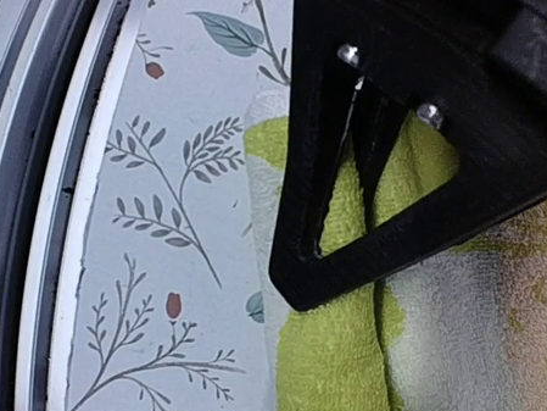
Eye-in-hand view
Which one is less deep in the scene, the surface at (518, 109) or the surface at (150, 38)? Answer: surface at (518, 109)
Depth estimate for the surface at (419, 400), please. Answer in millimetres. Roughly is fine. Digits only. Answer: 112
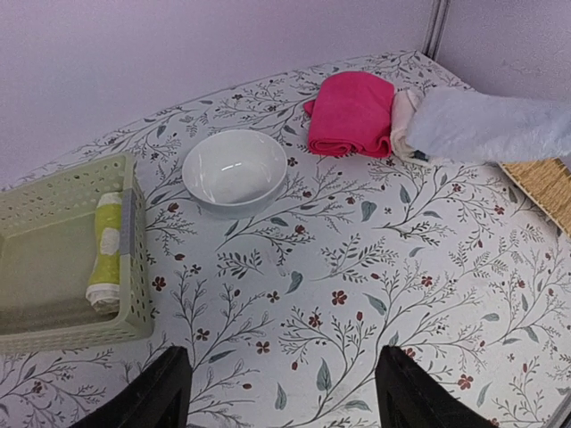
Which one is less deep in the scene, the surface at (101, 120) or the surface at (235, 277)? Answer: surface at (235, 277)
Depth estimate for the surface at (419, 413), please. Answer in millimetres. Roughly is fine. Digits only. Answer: 62
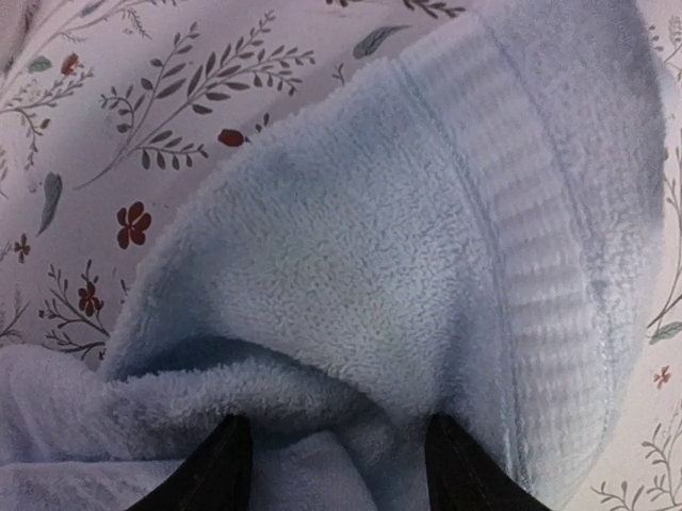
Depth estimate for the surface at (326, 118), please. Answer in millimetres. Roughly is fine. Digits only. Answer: 84
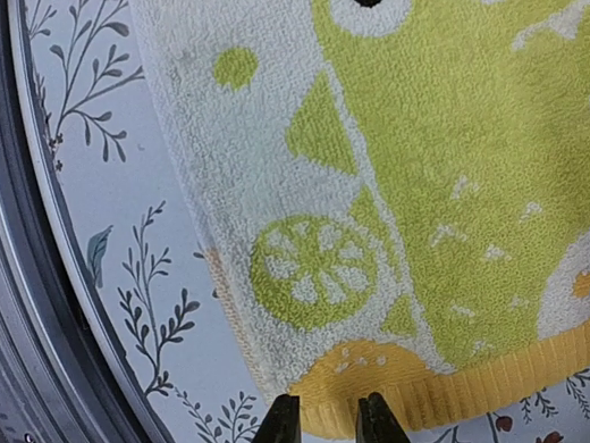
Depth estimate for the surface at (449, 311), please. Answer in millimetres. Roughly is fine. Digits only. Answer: 106
